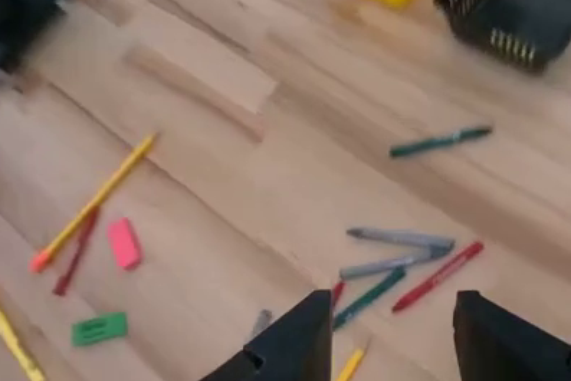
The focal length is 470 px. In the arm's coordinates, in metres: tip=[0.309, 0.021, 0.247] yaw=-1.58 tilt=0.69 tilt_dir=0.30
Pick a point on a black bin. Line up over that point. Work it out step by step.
Black bin: pixel (522, 9)
Where the gripper would land: (449, 350)
Error right in the picture: about 0.081 m
Error up in the picture: about 0.298 m
Picture right, in the arm's axes = (cos(yaw), sin(yaw)) = (cos(-1.58), sin(-1.58)) = (-0.009, -1.000)
Picture up, in the arm's axes = (-sin(yaw), cos(yaw)) = (1.000, -0.009)
Move = error right * picture right + error up * picture up = 0.081 * (-0.009, -1.000) + 0.298 * (1.000, -0.009) = (0.297, -0.084) m
Target = tip + move = (0.309, 0.021) + (0.297, -0.084) = (0.606, -0.063) m
Distance to move = sqrt(0.297^2 + (-0.084)^2) = 0.309 m
Lined up before the move (within 0.02 m)? 0.309 >= 0.02, so no
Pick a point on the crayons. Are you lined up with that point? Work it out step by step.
Crayons: pixel (393, 260)
Where the gripper would land: (449, 350)
Error right in the picture: about -0.041 m
Error up in the picture: about 0.071 m
Picture right, in the arm's axes = (cos(yaw), sin(yaw)) = (cos(-1.58), sin(-1.58)) = (-0.009, -1.000)
Picture up, in the arm's axes = (-sin(yaw), cos(yaw)) = (1.000, -0.009)
Move = error right * picture right + error up * picture up = -0.041 * (-0.009, -1.000) + 0.071 * (1.000, -0.009) = (0.071, 0.040) m
Target = tip + move = (0.309, 0.021) + (0.071, 0.040) = (0.380, 0.061) m
Distance to move = sqrt(0.071^2 + 0.040^2) = 0.081 m
Lined up (within 0.02 m)? 0.081 >= 0.02, so no
